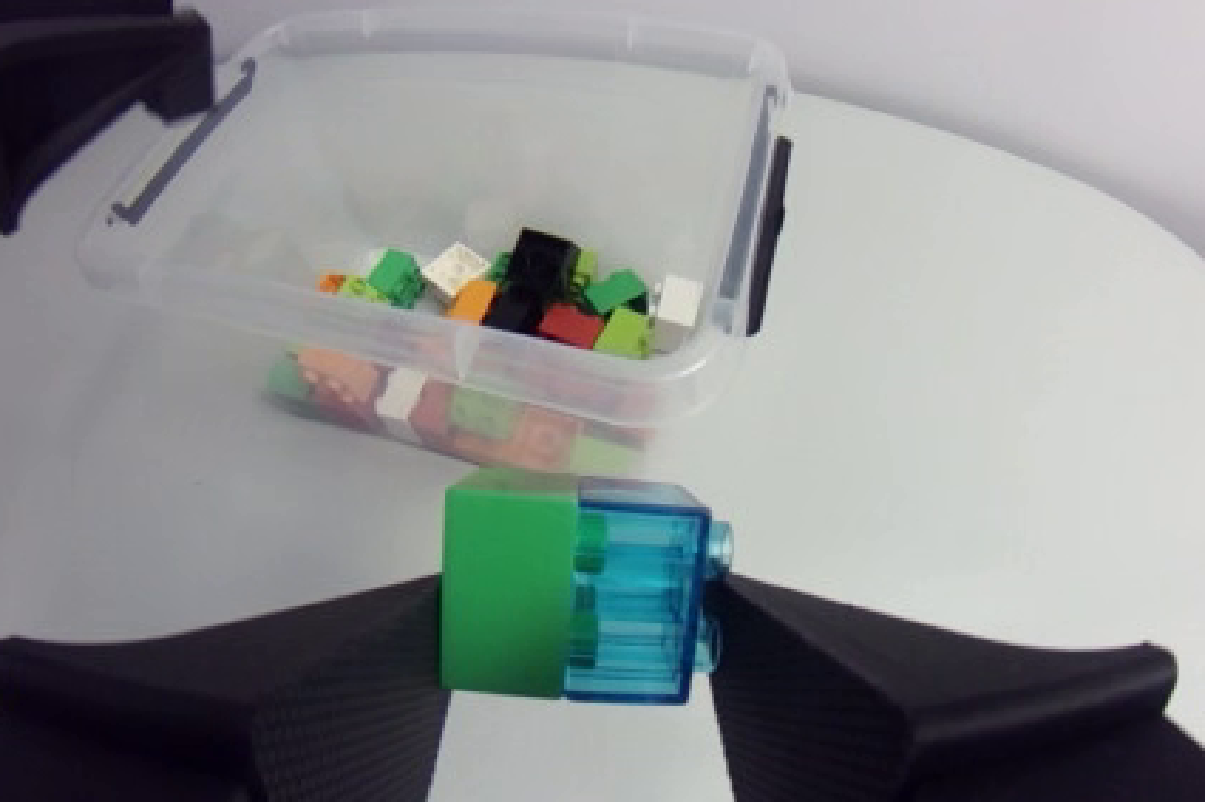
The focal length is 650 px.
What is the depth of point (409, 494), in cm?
34.4
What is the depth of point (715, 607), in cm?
11.3
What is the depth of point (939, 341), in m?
0.369
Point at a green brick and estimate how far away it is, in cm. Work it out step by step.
Position in the image: (511, 508)
Endpoints: (442, 578), (572, 585)
Span in the image = sqrt((572 - 442)^2 + (585 - 578)^2) = 130 px
Real span: about 2.3 cm
Distance = focal length * real span / span in the image = 650 * 2.3 / 130 = 11.5 cm
